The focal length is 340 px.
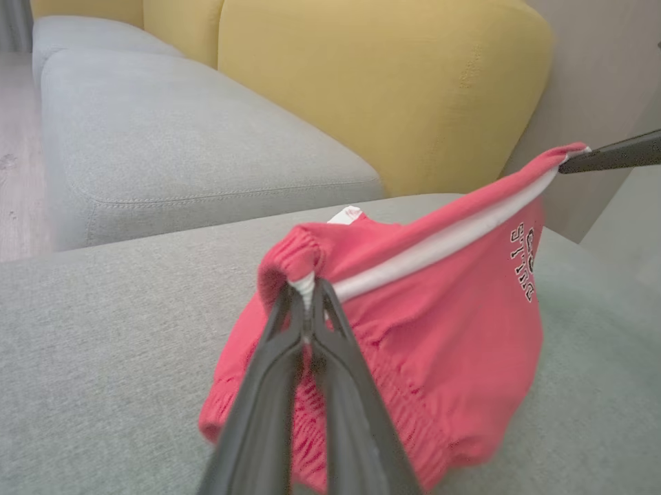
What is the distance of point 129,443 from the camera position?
0.142 metres

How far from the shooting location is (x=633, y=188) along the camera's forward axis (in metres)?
0.900

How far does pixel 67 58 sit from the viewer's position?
90.6cm

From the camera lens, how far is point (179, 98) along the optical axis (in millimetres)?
687

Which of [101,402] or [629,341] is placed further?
[629,341]

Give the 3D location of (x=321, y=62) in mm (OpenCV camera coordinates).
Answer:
(-24, -466, 860)

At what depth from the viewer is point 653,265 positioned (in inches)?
35.36

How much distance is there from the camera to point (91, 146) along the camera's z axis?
1.545 feet

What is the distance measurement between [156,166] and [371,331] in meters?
0.439

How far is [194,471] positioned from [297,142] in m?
0.593

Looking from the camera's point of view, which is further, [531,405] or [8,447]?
[531,405]

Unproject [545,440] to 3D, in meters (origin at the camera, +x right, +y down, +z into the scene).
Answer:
(0.134, 0.120, 0.208)

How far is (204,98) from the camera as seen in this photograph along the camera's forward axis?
73.2 centimetres

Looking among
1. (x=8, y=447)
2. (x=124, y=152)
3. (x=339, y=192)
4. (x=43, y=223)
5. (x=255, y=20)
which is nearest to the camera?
(x=8, y=447)

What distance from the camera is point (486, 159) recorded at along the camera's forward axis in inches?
29.91

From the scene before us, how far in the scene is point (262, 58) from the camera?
3.503ft

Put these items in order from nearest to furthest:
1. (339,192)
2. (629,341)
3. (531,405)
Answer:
(531,405) < (629,341) < (339,192)

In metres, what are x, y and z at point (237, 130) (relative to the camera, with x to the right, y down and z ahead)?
(-0.169, -0.211, 0.607)

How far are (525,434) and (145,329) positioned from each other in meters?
0.243

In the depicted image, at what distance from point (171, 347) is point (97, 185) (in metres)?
0.331

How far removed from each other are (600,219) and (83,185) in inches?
47.22

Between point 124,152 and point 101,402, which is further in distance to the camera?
point 124,152

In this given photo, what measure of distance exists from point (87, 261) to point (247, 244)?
0.419 feet
